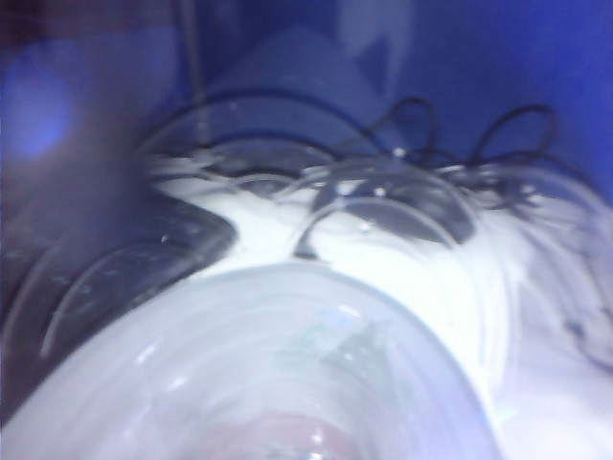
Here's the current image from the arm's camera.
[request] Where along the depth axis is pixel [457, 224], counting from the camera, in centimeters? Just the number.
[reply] 34.0
